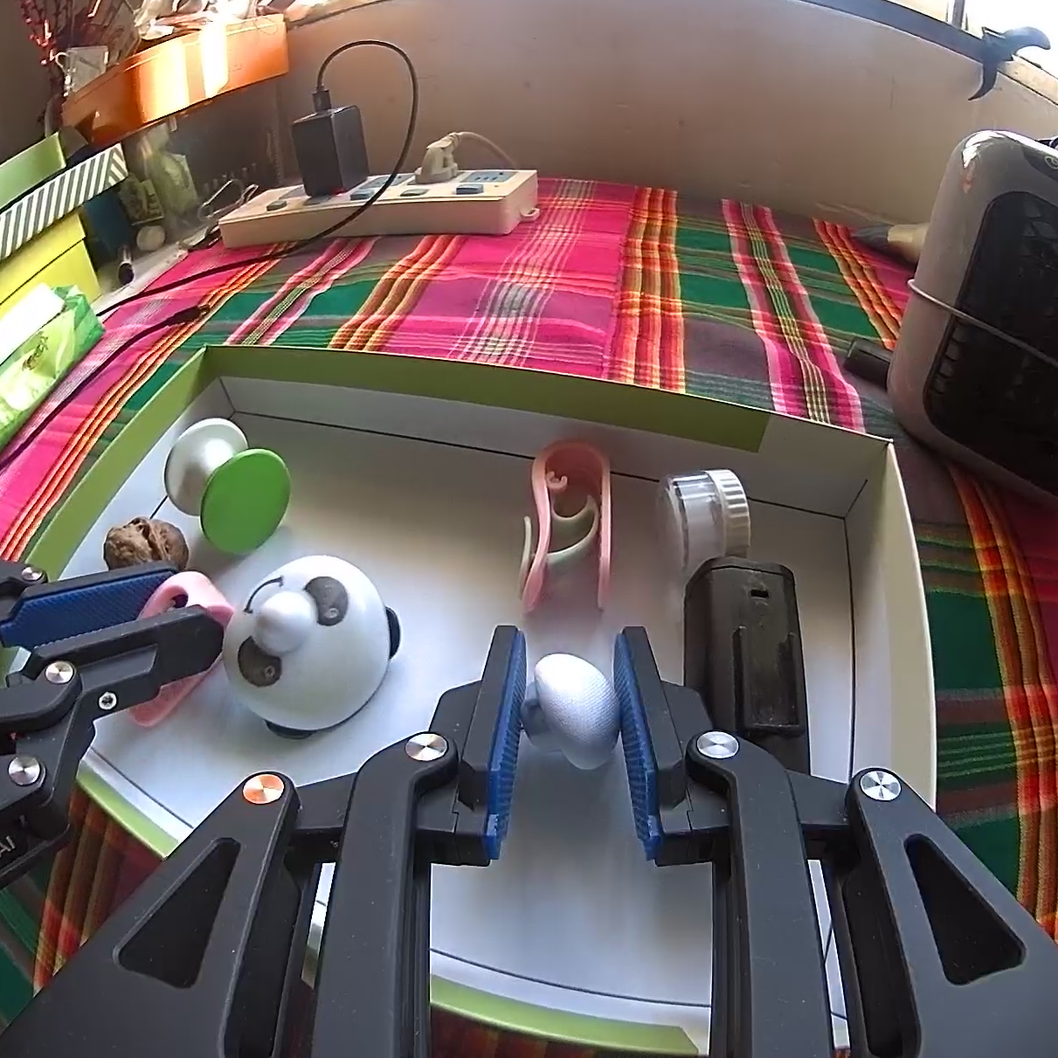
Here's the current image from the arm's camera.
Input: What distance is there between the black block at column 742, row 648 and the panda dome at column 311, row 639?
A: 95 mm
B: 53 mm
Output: A: 95 mm
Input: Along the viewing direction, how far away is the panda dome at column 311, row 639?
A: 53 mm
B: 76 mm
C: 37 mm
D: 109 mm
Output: D: 109 mm
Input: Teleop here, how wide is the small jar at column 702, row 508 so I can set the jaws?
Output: 21 mm.
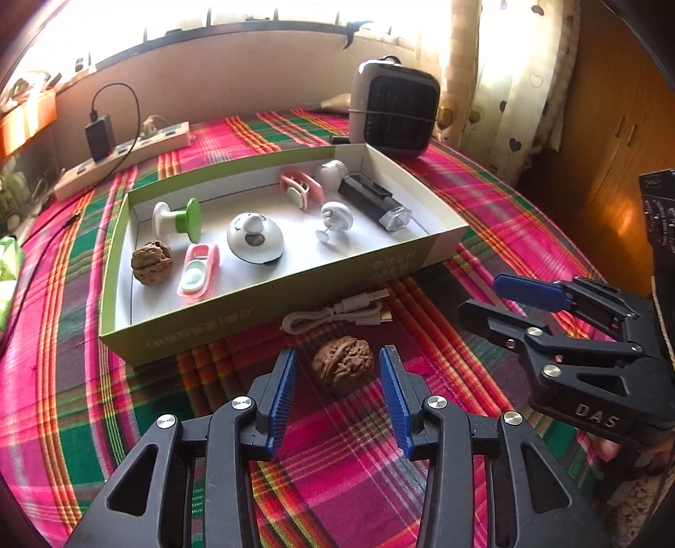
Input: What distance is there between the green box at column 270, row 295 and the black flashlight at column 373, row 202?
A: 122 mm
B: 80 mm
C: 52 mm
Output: A: 122 mm
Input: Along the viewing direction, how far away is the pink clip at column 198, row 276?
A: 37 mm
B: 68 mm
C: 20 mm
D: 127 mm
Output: D: 127 mm
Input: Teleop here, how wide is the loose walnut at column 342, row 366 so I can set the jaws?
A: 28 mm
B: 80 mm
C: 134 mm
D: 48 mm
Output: A: 28 mm
